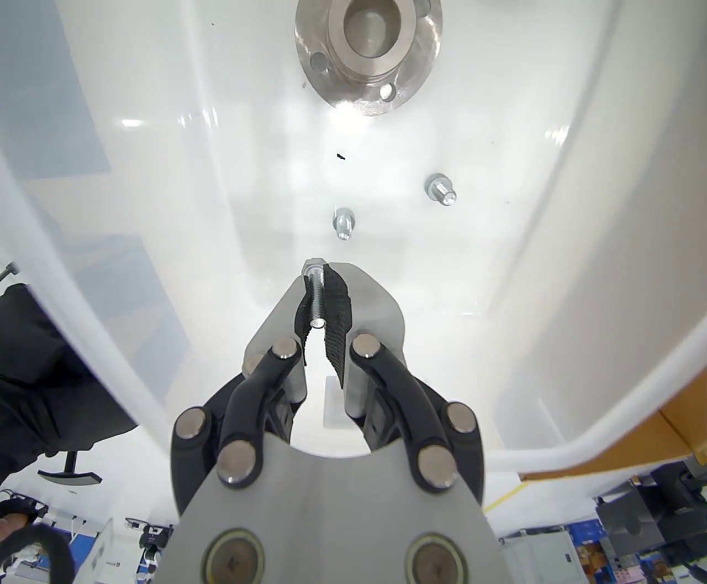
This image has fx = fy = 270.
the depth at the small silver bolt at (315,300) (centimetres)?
I'd estimate 12.4 centimetres.

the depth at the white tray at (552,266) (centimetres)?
I'd estimate 16.5 centimetres.

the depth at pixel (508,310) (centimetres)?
I'd estimate 18.9 centimetres.

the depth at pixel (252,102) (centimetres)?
I'd estimate 11.7 centimetres.

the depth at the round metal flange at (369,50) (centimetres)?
I'd estimate 8.9 centimetres.

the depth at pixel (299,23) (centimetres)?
I'd estimate 9.2 centimetres.

